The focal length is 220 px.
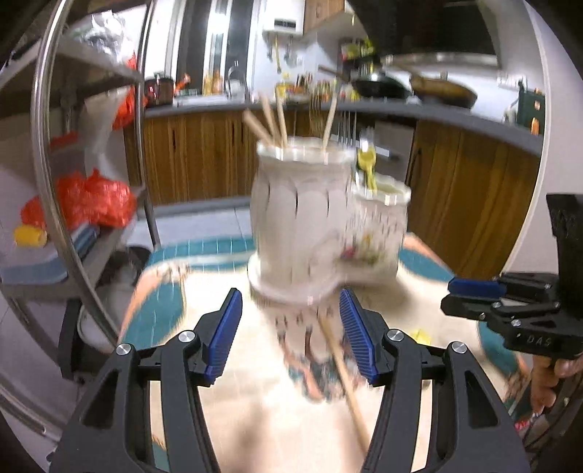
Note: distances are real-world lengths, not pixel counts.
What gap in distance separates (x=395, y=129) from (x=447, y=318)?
0.65m

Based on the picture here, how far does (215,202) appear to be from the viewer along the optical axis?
5.100 feet

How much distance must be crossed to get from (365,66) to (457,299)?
5.928ft

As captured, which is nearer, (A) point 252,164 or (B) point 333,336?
(B) point 333,336

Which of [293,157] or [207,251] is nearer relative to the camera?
[293,157]

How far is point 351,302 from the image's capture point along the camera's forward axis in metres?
0.10

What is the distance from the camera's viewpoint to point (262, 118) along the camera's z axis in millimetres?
1344

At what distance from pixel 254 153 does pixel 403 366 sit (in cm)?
156.9

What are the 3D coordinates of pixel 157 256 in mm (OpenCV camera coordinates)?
(-175, 24, 262)

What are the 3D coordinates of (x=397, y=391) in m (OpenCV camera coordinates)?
(0.031, 0.043, 0.047)

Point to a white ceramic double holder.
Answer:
[299,218]

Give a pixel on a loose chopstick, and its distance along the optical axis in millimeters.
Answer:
[345,378], 153 millimeters

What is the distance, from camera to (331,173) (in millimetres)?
157

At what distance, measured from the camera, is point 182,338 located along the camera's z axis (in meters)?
0.07

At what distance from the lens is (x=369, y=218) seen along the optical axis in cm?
19.9

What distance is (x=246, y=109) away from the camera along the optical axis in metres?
1.23

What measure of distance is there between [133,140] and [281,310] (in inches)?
60.61

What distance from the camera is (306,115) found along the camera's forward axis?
49.35 inches

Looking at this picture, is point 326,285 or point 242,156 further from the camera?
point 242,156

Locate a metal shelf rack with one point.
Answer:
(43,145)
